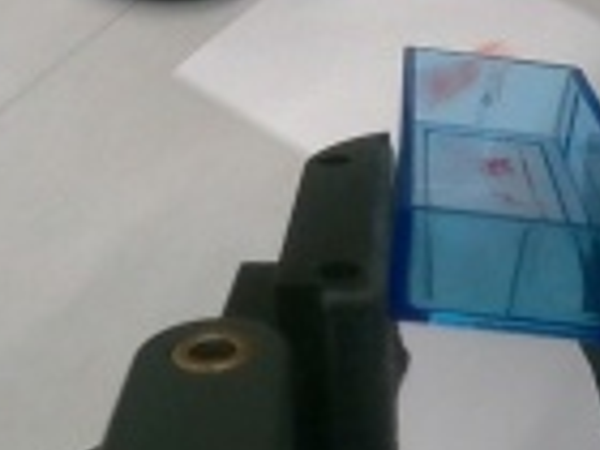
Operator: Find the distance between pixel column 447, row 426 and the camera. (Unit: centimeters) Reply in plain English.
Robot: The distance between the lens and pixel column 447, row 426 is 20.8 centimeters.
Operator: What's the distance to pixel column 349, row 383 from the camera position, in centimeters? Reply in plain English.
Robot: From the lens, pixel column 349, row 383 is about 8.6 centimeters away.
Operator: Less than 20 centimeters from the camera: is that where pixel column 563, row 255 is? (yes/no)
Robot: yes
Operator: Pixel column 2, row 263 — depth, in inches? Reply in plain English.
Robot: Relative to the camera, pixel column 2, row 263 sits at a depth of 9.0 inches.
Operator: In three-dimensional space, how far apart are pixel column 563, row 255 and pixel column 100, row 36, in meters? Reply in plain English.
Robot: As the crow flies, pixel column 563, row 255 to pixel column 100, row 36 is 0.208 meters.
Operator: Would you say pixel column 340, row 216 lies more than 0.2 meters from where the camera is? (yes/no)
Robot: no
